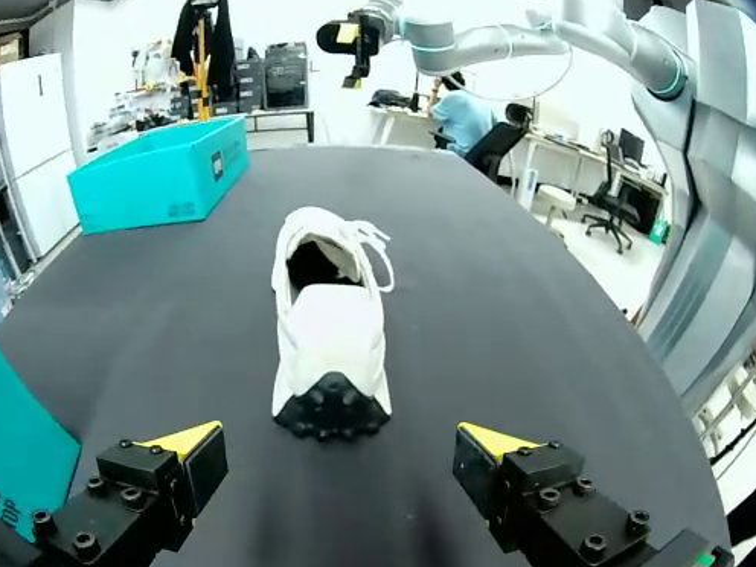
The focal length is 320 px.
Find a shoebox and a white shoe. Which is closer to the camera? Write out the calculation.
Shoebox: pixel (169, 176), depth ≈ 45.3 cm
White shoe: pixel (333, 383), depth ≈ 18.0 cm
Compare the depths: 18.0 < 45.3
Closer: white shoe
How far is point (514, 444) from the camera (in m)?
0.077
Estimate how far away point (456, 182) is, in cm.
72.3
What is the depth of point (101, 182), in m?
0.436
